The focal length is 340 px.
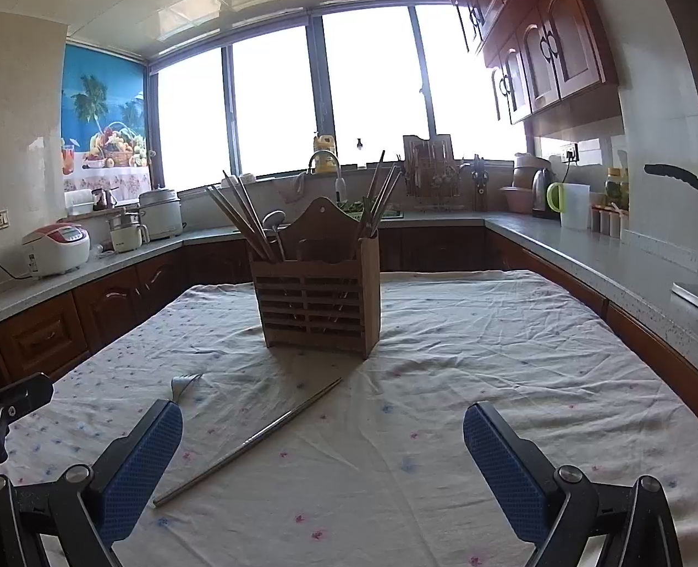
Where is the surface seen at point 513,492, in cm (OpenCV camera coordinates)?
(4.5, 5.4, 6.9)

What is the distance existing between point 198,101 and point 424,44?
165.4cm

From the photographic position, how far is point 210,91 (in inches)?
80.93

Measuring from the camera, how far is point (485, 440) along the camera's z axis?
89mm

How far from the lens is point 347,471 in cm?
22.3

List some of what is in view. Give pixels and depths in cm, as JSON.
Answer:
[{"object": "chopstick", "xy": [253, 441], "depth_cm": 25.5}]

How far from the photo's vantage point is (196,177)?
2.252 m

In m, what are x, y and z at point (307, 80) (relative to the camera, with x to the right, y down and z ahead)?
(-0.248, -1.374, 1.975)

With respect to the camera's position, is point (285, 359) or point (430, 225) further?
point (430, 225)

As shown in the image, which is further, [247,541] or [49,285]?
[49,285]

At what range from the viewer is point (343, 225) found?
42.7 centimetres

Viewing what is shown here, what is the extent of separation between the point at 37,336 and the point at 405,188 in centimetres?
179.9

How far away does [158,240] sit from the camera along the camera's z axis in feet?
5.757

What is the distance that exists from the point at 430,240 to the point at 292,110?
1378mm

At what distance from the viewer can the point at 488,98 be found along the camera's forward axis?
1.755 m

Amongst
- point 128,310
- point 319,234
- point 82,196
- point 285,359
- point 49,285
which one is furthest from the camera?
point 82,196

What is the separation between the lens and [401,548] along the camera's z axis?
0.153 m

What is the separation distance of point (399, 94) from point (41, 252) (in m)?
2.131
